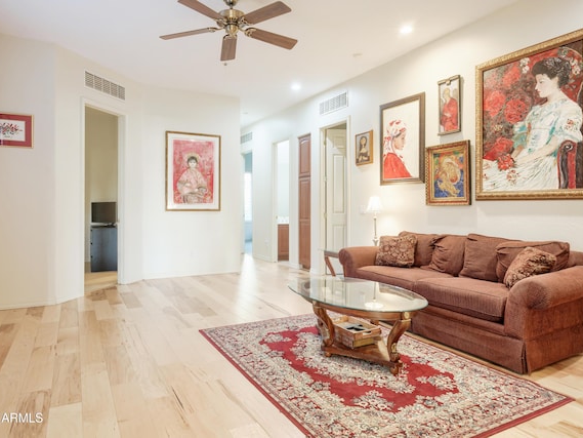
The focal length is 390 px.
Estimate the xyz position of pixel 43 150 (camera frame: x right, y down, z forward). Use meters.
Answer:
(-2.81, -0.78, 4.46)

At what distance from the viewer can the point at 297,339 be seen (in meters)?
3.26

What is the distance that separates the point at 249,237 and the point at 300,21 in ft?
29.9

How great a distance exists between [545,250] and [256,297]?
3104 mm

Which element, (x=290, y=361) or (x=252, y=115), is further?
(x=252, y=115)

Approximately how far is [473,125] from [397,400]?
2.95 meters

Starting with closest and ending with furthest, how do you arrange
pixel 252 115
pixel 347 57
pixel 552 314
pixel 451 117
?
pixel 552 314 → pixel 451 117 → pixel 347 57 → pixel 252 115

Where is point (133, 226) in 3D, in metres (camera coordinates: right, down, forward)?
(-2.32, 0.11, 5.77)

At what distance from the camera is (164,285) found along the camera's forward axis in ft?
18.3

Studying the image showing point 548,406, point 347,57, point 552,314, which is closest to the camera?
point 548,406

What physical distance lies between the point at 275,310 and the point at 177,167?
3159 millimetres

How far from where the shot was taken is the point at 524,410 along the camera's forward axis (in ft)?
6.90

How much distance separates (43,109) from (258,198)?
4619 millimetres

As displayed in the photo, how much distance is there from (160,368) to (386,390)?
1.53 metres

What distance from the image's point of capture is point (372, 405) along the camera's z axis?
2.15 m

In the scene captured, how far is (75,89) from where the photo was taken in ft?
15.7

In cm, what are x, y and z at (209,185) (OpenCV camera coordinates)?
(-136, -56, 648)

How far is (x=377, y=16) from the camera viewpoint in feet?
12.6

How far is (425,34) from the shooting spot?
4209mm

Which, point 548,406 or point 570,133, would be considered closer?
point 548,406

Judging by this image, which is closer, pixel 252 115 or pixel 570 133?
pixel 570 133

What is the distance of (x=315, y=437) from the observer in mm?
1876

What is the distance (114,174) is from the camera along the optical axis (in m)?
7.53
